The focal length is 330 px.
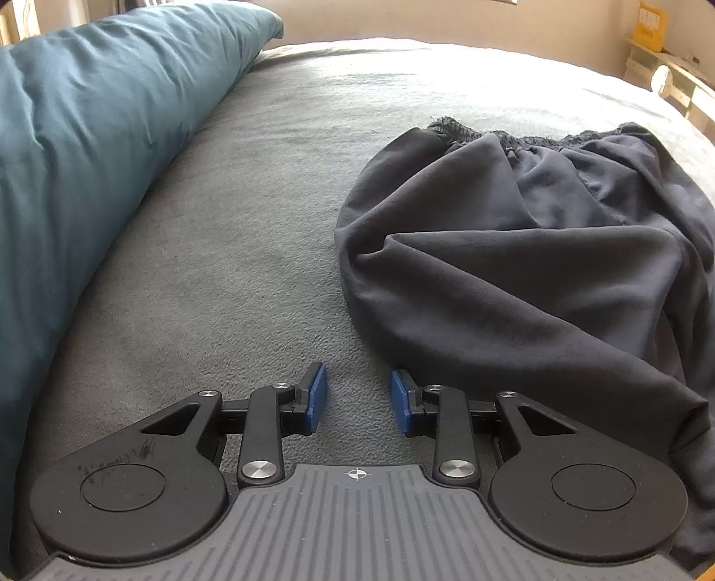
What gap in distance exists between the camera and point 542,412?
0.252ft

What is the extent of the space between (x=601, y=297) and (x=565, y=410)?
0.209 ft

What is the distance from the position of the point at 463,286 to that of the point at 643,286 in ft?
0.36

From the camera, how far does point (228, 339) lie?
16.2 centimetres

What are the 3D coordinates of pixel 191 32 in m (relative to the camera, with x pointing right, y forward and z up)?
(-0.201, 0.264, 0.303)

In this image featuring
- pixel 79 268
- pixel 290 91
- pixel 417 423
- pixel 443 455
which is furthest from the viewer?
pixel 290 91

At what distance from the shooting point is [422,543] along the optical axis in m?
0.04

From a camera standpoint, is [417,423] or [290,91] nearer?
[417,423]

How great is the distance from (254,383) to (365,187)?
144 millimetres

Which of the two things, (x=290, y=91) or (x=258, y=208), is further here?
(x=290, y=91)

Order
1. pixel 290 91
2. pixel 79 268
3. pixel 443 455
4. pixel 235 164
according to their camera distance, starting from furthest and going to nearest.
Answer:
pixel 290 91
pixel 235 164
pixel 79 268
pixel 443 455

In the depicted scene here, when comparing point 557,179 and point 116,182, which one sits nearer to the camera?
point 116,182

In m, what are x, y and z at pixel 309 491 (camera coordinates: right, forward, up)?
(-0.010, 0.053, -0.039)

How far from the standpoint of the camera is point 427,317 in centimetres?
14.2

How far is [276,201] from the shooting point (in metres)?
0.23

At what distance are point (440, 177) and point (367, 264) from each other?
0.286 ft

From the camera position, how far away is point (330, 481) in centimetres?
5.7

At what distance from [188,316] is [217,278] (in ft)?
0.10

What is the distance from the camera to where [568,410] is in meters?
0.12

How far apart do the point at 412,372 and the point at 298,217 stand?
0.13 metres

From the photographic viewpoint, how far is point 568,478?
48 mm

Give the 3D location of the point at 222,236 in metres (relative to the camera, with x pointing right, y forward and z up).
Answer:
(-0.094, 0.210, 0.035)

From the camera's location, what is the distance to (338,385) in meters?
0.15
